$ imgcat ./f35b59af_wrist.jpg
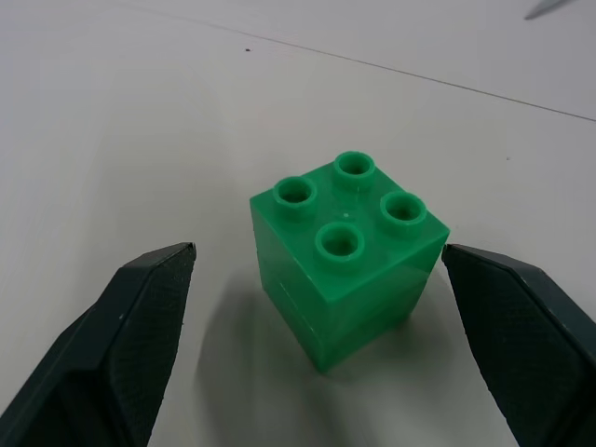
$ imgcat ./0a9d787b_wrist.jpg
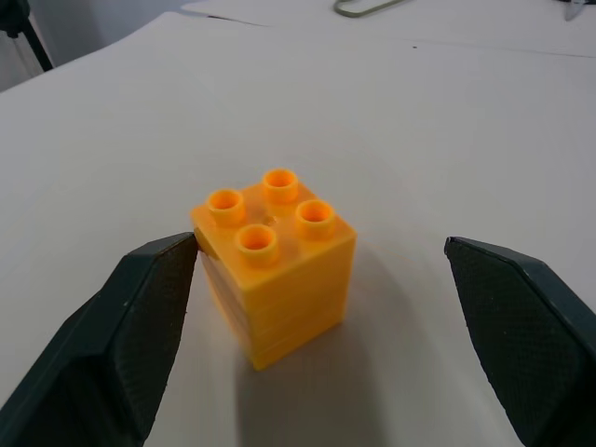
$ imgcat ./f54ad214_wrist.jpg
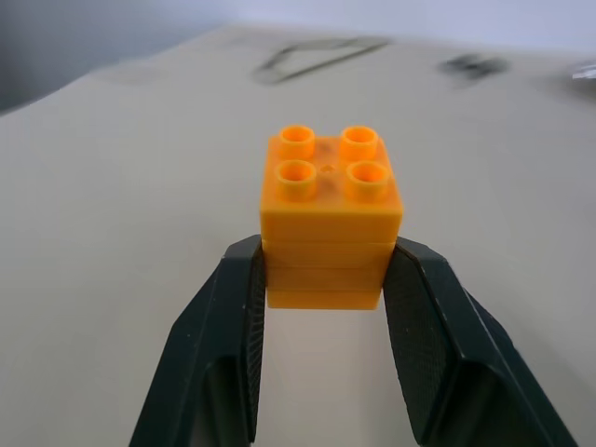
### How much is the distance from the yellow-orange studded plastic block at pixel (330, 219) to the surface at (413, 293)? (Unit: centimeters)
about 2 cm

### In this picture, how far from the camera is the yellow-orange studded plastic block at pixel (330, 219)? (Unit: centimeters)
about 8 cm

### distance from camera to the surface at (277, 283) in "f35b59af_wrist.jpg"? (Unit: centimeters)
about 10 cm

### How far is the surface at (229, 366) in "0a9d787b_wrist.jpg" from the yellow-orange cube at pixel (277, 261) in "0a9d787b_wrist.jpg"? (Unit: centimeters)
about 4 cm

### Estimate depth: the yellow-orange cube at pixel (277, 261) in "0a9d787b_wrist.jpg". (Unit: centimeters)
about 9 cm

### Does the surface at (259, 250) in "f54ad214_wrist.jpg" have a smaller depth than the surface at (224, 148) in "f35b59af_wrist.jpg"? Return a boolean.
true

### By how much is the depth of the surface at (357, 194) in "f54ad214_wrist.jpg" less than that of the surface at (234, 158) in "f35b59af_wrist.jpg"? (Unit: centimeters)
8 cm

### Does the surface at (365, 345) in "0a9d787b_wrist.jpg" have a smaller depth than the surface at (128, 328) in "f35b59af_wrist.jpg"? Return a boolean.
false

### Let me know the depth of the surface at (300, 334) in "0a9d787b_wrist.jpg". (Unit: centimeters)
about 11 cm

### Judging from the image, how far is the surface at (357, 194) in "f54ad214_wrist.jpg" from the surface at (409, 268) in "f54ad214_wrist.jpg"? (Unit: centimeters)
about 2 cm

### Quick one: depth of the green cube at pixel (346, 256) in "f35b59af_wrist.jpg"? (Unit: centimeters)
about 7 cm

